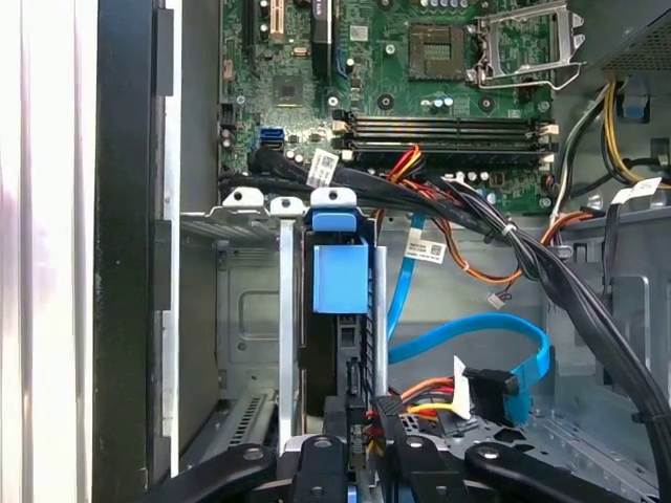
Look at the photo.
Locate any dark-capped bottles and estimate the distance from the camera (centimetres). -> not found
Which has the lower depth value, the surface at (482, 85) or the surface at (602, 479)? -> surface at (602, 479)
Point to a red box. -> not found
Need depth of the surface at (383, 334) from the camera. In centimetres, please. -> 17.0
